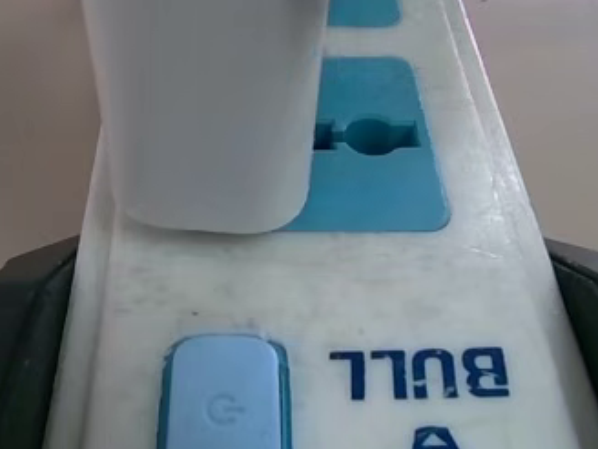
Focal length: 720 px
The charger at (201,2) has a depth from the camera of 66 mm.
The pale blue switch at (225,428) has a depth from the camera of 73 mm.
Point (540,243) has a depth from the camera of 95 mm.
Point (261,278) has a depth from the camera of 89 mm.
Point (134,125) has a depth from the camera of 79 mm.
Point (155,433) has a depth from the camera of 75 mm.
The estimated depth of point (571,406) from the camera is 81 mm.
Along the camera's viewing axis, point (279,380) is 77 mm out.
